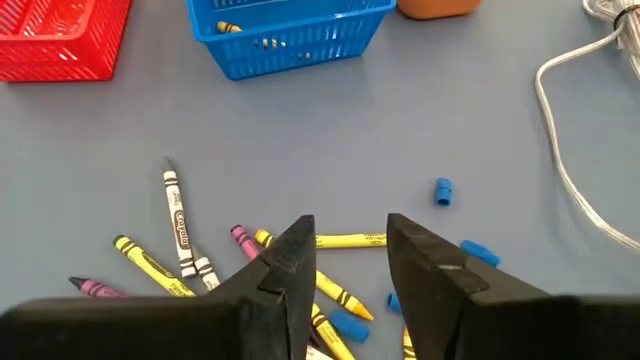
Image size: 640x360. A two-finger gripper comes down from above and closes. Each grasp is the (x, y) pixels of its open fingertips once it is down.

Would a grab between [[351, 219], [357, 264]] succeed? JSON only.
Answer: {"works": true}

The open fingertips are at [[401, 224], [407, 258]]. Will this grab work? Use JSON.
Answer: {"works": false, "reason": "misses"}

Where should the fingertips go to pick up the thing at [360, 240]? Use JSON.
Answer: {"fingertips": [[347, 220], [353, 264]]}

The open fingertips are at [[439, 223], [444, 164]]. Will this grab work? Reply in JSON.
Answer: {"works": false, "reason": "slips"}

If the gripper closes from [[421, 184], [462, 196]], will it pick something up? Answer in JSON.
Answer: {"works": true}

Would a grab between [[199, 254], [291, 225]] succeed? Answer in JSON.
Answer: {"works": false, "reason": "blocked"}

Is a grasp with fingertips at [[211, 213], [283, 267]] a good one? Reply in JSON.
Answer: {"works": true}

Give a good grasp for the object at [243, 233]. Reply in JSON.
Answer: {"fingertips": [[219, 231], [277, 247]]}

